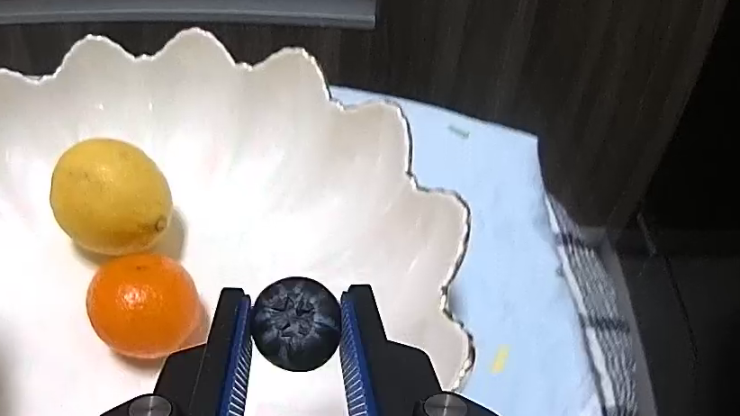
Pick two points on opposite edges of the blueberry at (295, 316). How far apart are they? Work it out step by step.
Real size ≈ 2.1 cm
Edges: (295, 276), (295, 372)
Size in pixels = 372 - 276 = 96 px
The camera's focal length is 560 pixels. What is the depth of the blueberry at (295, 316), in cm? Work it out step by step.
Depth = focal length · real size / size in pixels = 560 · 2.1 / 96 = 12.2 cm
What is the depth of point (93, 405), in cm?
20.6
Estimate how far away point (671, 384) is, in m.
0.542
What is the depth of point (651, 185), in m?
0.642
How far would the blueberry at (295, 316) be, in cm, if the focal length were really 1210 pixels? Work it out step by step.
Depth = focal length · real size / size in pixels = 1210 · 2.1 / 96 = 26.5 cm
